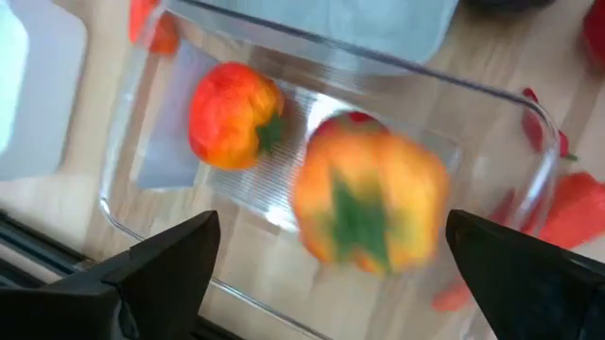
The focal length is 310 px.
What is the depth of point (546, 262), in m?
0.068
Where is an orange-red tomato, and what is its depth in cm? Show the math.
Position in the image: (236, 119)
Opposite edges: (236, 62), (236, 169)
Span in the image = 169 - 62 = 107 px
Actual span ≈ 7.6 cm
Depth = focal length * actual span / span in the image = 310 * 7.6 / 107 = 22.0 cm
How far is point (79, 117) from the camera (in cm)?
33.4
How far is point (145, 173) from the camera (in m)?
0.238
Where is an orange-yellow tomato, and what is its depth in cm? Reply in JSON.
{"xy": [372, 182], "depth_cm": 14.1}
